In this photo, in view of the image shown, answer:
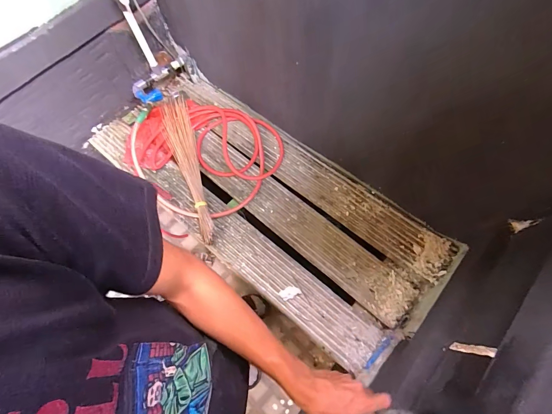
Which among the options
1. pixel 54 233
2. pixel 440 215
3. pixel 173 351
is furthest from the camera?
pixel 440 215

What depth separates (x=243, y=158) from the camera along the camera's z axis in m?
1.073

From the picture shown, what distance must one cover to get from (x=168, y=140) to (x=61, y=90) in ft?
1.118

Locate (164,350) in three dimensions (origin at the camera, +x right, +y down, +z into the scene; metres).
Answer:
(-0.103, 0.133, 0.275)

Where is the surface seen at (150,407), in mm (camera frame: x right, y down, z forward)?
(-102, 163, 243)

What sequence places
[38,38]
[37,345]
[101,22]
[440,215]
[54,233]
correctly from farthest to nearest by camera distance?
[440,215] → [101,22] → [38,38] → [54,233] → [37,345]

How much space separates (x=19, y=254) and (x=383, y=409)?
1.663 ft

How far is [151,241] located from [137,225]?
0.088 ft

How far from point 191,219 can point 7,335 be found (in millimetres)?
844

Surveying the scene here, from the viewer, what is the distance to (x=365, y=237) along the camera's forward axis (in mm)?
935

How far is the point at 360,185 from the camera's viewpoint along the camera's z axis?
989 mm

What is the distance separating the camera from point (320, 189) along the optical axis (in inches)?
38.98

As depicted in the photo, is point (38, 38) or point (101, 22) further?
point (101, 22)

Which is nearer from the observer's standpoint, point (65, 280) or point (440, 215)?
point (65, 280)

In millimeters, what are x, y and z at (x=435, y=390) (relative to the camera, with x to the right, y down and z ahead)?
(282, 324, 527)

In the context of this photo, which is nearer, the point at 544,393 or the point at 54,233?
the point at 54,233

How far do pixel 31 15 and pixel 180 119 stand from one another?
0.507 m

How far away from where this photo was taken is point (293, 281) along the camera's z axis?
89.8 centimetres

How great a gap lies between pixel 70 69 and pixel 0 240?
1.001m

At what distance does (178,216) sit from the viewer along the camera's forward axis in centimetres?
99.0

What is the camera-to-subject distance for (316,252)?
0.929 metres

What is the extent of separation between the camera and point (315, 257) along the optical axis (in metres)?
0.926

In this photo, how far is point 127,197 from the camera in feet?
0.918
